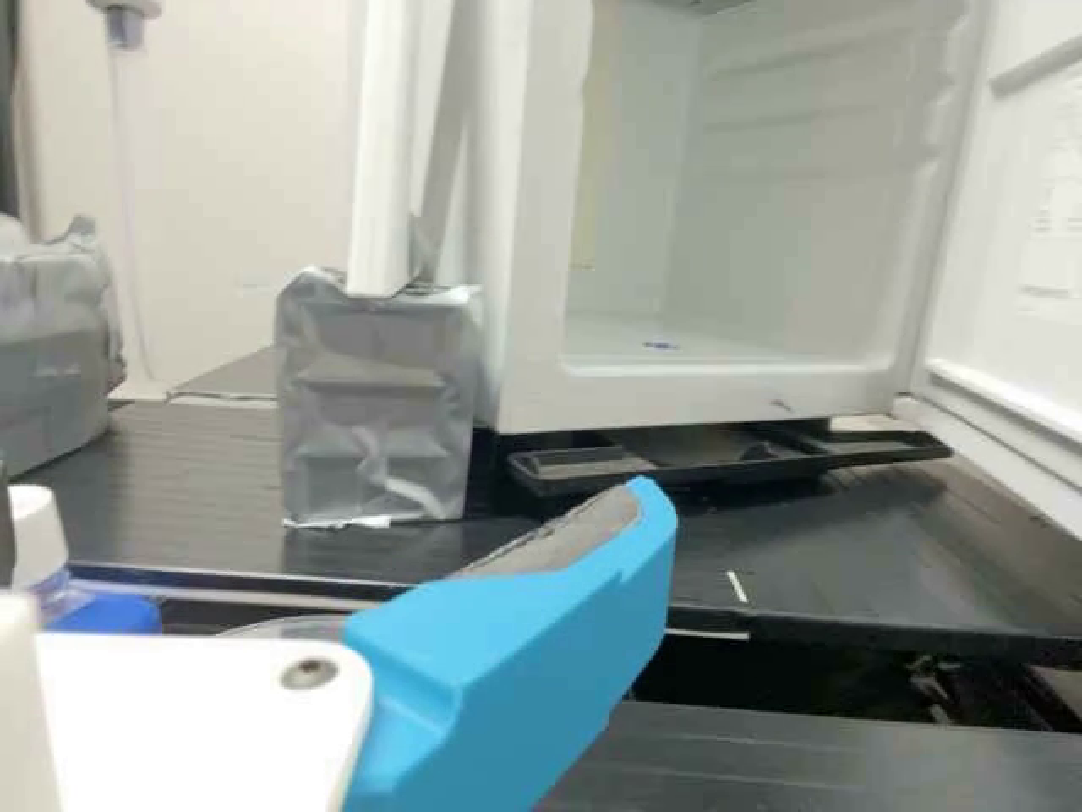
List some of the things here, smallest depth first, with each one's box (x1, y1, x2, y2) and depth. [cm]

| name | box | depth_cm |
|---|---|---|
| clear bottle with white cap | [8, 484, 95, 626] | 25.7 |
| blue plastic object | [46, 595, 162, 634] | 28.0 |
| silver duct-taped block | [276, 269, 478, 526] | 35.3 |
| silver duct-taped block | [0, 218, 125, 475] | 42.3 |
| black plastic tray | [507, 421, 952, 497] | 45.1 |
| white mini fridge | [350, 0, 1082, 533] | 71.4 |

